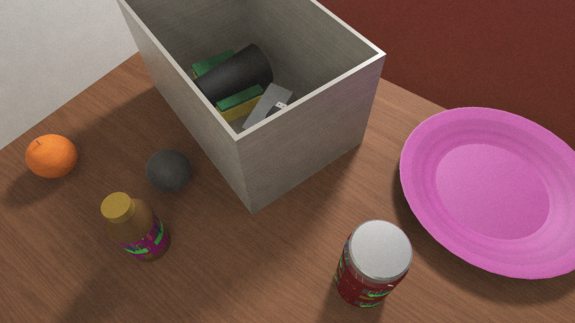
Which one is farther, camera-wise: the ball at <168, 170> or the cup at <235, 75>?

cup

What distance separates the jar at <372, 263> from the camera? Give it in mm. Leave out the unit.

335

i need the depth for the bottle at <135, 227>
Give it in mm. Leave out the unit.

392

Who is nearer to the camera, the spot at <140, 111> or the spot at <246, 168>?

spot at <246, 168>

